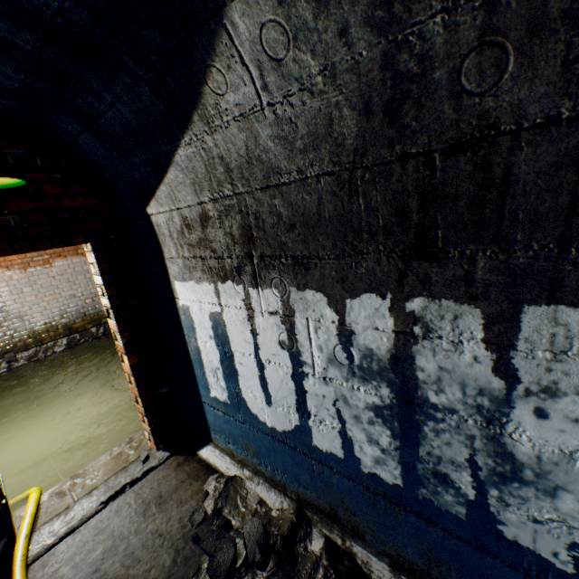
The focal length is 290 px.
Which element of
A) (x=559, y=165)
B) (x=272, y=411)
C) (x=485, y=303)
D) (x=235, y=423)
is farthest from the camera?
(x=235, y=423)

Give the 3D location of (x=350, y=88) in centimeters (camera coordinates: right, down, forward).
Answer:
(21, -68, 98)

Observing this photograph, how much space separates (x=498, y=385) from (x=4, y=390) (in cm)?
728

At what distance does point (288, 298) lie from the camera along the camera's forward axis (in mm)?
1554

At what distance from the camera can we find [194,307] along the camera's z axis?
87.2 inches

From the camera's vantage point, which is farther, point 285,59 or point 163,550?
point 163,550

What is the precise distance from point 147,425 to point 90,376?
3.55 m

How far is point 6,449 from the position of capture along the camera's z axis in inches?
159

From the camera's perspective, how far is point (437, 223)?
39.2 inches

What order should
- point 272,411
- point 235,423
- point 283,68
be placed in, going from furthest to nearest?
1. point 235,423
2. point 272,411
3. point 283,68

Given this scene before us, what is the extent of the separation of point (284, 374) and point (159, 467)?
6.37 ft

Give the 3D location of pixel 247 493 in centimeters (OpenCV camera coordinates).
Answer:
(-33, 158, 225)

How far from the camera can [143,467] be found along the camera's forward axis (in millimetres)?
2734

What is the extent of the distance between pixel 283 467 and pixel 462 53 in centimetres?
236

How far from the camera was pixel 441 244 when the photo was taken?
1.01m

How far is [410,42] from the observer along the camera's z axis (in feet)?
2.71

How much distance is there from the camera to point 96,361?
6.01 m

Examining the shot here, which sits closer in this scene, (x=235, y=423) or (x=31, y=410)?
(x=235, y=423)

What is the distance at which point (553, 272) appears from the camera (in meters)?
0.84

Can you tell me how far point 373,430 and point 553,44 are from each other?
4.95 ft

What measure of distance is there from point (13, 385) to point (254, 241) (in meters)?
6.39

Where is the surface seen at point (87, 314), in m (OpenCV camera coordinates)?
(-4.57, 0.56, 6.54)
